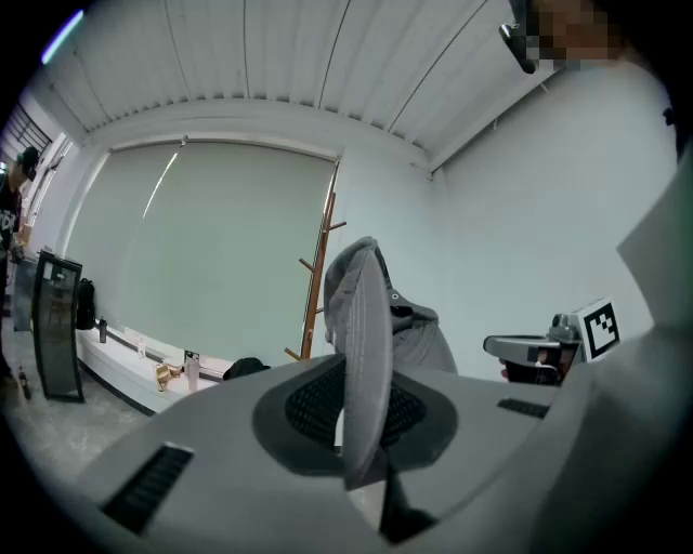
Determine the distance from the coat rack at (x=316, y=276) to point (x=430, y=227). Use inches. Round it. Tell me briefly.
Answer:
About 47 inches.
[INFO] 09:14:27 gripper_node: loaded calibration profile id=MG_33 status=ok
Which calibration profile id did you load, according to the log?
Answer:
The log shows that I loaded calibration profile MG_33.
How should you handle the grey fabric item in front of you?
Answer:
Grip it gently by an edge so the fabric and brim don't get crushed.
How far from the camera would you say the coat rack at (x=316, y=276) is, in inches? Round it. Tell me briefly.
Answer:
27 inches from the camera.
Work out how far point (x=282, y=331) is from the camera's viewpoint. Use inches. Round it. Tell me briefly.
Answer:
Close to 44 inches.
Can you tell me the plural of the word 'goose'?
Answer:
Geese
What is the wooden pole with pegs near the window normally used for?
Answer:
Hanging coats and hats
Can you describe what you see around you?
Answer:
I'm in a room with white walls, a ribbed white ceiling and a large window covered by pale blinds. A grey fabric cap is right in front of me, with a wooden coat rack behind it and a few items on the window ledge. A person in dark clothes stands at the far left, and part of another person shows at the top right.
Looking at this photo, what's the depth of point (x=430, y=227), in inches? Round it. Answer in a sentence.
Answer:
Point (x=430, y=227) sits about 54 inches away.
